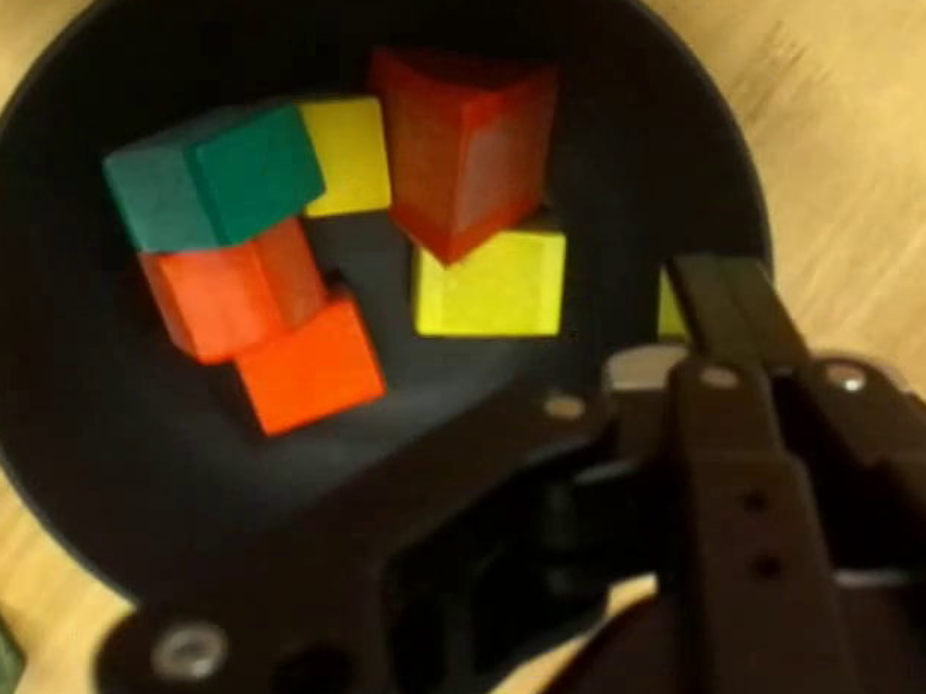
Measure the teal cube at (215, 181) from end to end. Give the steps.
Real size ≈ 4.4 cm
Edge pixels: (123, 216), (311, 146)
Size in the image = √((311 - 123)² + (216 - 146)²) = 201 px
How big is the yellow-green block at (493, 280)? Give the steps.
Real size ≈ 3.7 cm
Edge pixels: (414, 280), (562, 280)
Size in the image = 562 - 414 = 148 px
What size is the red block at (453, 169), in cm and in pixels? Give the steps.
Real size ≈ 4.9 cm
Edge pixels: (443, 261), (466, 56)
Size in the image = √((466 - 443)² + (261 - 56)²) = 206 px
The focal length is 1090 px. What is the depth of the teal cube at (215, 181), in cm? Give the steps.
Depth = focal length · real size / size in the image = 1090 · 4.4 / 201 = 23.9 cm
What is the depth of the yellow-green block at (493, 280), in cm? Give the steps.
Depth = focal length · real size / size in the image = 1090 · 3.7 / 148 = 27.2 cm
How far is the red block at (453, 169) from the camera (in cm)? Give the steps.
Depth = focal length · real size / size in the image = 1090 · 4.9 / 206 = 25.9 cm
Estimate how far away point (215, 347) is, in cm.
26.1
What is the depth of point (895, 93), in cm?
30.0
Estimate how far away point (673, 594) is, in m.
0.094
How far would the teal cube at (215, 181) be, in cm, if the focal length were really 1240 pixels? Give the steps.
Depth = focal length · real size / size in the image = 1240 · 4.4 / 201 = 27.1 cm
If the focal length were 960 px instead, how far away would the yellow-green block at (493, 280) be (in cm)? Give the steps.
Depth = focal length · real size / size in the image = 960 · 3.7 / 148 = 24.0 cm
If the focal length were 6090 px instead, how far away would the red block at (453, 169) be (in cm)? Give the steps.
Depth = focal length · real size / size in the image = 6090 · 4.9 / 206 = 144.9 cm
